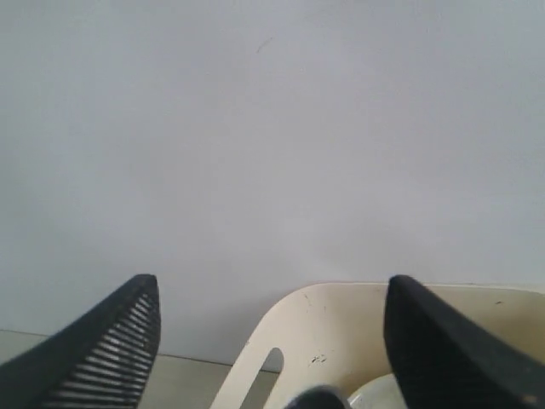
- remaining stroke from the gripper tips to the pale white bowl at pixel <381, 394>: 18 cm
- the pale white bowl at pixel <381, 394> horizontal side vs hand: right
